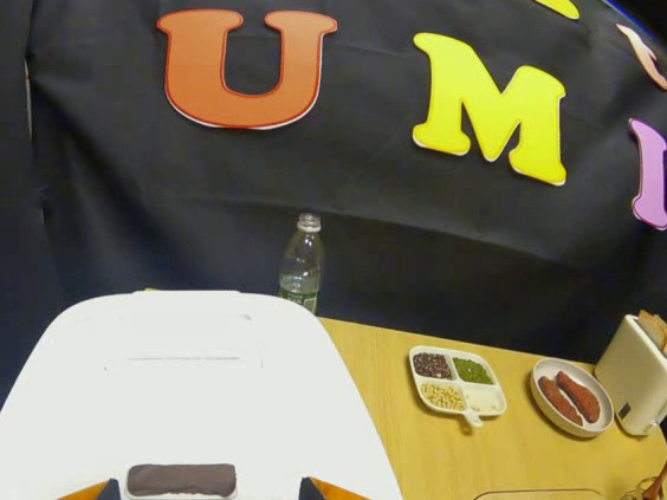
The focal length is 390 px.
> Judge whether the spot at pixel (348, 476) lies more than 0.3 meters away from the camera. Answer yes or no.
No.
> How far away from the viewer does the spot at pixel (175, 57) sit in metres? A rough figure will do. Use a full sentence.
The spot at pixel (175, 57) appears at a camera distance of 0.54 meters.
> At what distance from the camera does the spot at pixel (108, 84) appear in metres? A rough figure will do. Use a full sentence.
The spot at pixel (108, 84) sits 0.53 meters from the camera.
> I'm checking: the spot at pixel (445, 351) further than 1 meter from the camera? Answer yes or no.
No.
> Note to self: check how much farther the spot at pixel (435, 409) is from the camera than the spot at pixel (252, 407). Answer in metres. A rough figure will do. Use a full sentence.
With the spot at pixel (252, 407) set to zero depth, the spot at pixel (435, 409) sits at 0.25 meters.
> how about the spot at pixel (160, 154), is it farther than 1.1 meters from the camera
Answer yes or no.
No.
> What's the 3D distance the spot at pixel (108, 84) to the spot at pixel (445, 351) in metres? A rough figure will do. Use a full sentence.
Taking depth into account, the spot at pixel (108, 84) and the spot at pixel (445, 351) are 0.77 meters apart.
